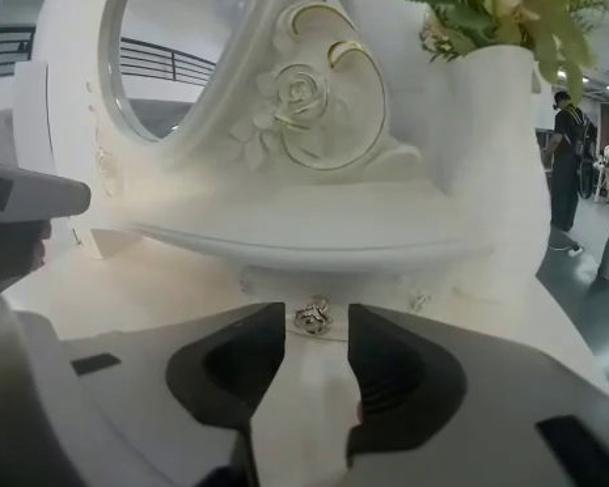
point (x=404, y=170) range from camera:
17.3 centimeters.
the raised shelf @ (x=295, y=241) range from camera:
10.2 centimeters.
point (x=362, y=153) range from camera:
17.5 centimeters.
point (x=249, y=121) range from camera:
19.9 centimeters.
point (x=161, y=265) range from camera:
30.2 centimeters.
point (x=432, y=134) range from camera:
15.8 centimeters.
